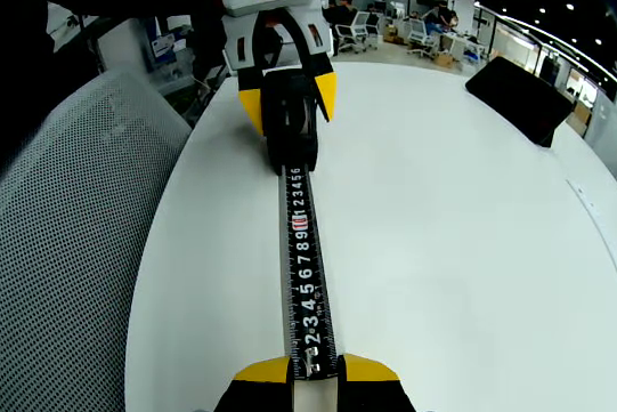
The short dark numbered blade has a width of 2 centimeters.
